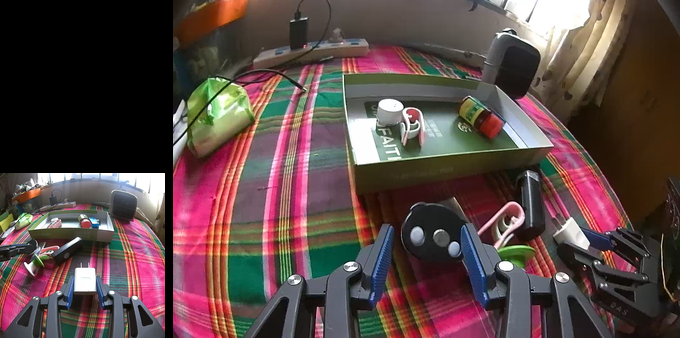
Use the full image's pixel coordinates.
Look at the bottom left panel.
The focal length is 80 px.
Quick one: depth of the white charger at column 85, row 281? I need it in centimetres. Around 10.5 centimetres.
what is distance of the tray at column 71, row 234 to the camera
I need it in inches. It's about 7.2 inches away.
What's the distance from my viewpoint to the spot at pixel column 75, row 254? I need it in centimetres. Somewhere near 16.5 centimetres.
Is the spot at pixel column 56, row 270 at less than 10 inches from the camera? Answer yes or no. Yes
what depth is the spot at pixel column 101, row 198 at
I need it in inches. It's about 18.1 inches away.
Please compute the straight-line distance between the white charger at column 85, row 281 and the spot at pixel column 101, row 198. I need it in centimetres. Close to 60.5 centimetres.
